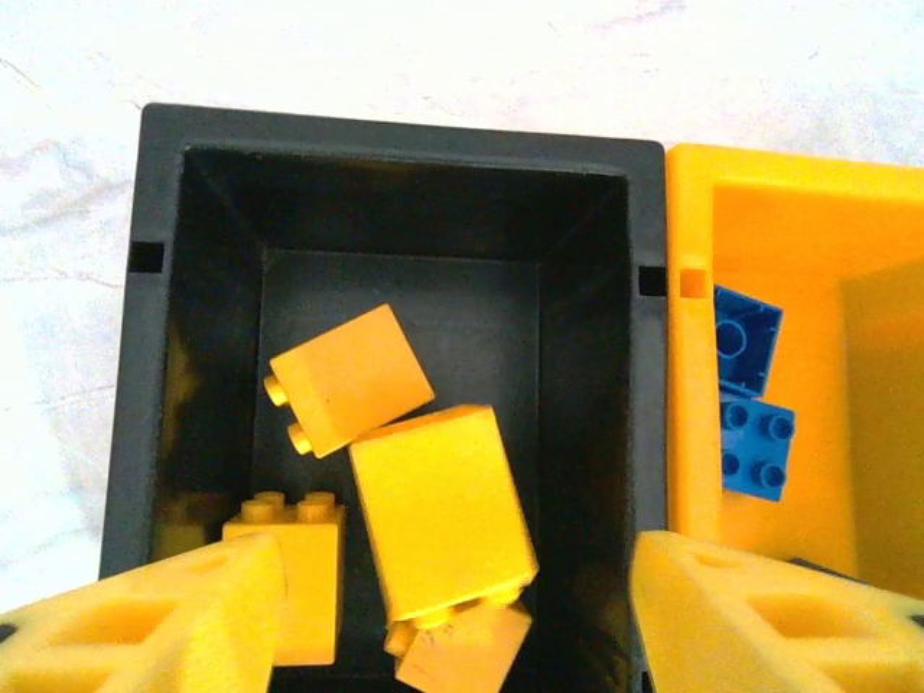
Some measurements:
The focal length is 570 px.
L/R of the yellow lego at column 354, row 378 w.r.t. gripper	Left.
up-down alignment to the yellow-orange container at column 819, row 237, tool frame	Up by 2.8 centimetres.
the small blue brick at column 758, row 429 from gripper fingertips	13.9 centimetres.
fingertips to the yellow brick at column 438, row 494 along approach axis	4.7 centimetres.
